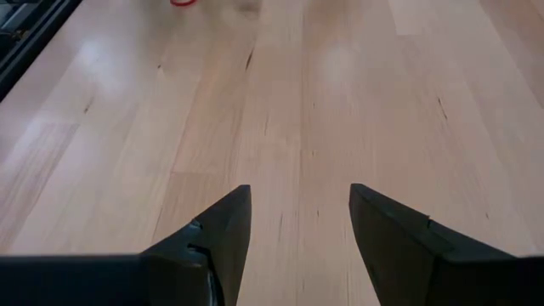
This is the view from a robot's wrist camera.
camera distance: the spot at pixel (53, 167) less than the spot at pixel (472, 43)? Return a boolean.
true
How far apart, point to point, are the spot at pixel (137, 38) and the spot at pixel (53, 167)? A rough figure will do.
16 cm
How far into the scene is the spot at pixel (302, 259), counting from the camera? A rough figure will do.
17 cm
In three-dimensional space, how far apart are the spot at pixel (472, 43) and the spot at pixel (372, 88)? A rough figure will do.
12 cm
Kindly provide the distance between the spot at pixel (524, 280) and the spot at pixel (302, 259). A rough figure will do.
14 cm
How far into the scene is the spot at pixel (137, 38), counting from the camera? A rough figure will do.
30 cm
